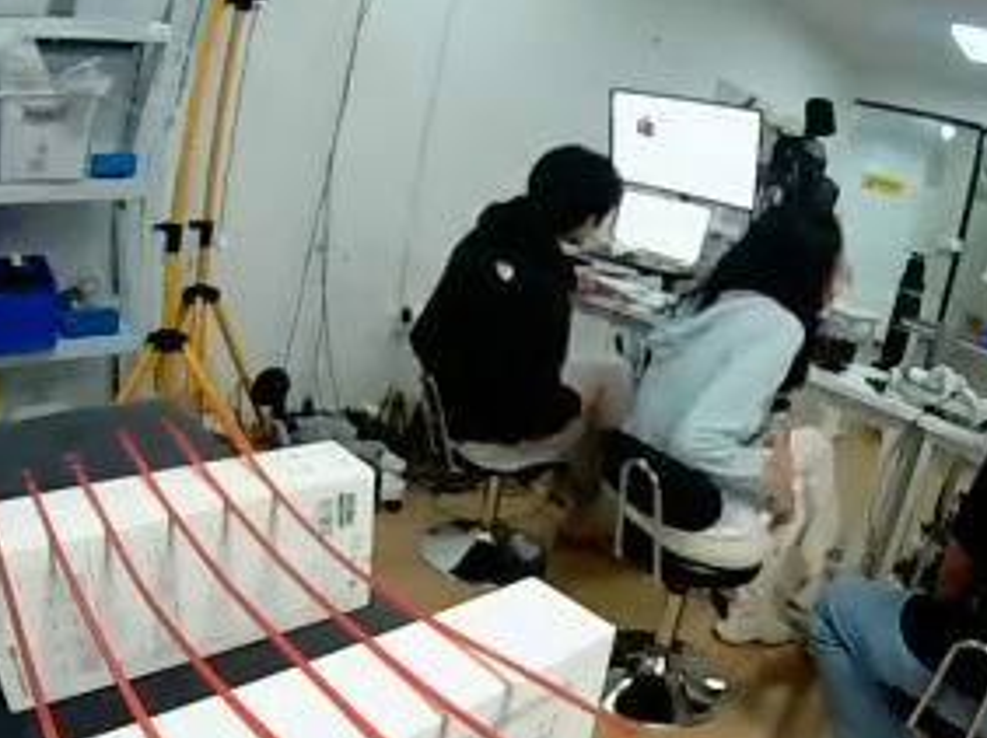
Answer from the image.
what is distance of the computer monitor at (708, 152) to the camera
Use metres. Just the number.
2.330
